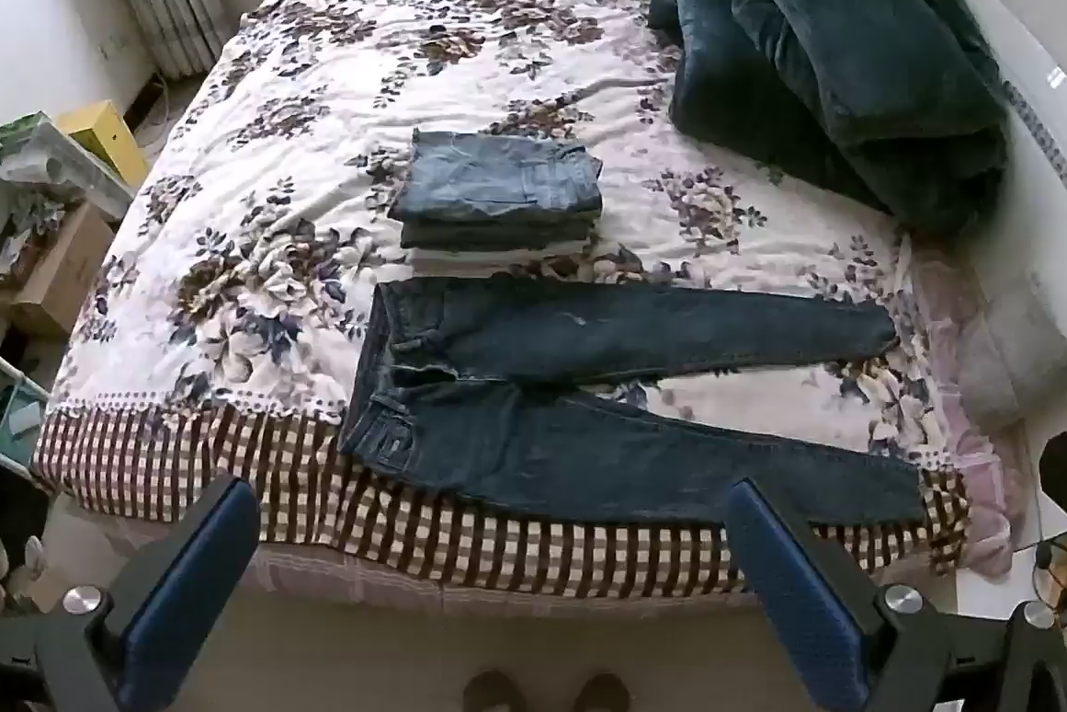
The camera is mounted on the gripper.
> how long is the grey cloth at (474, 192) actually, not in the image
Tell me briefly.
Probably 12 in.
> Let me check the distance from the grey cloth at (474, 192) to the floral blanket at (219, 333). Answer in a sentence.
I'd say 19 in.
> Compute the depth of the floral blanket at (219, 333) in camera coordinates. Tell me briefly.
34 in or so.
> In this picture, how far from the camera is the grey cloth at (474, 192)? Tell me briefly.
34 in from the camera.
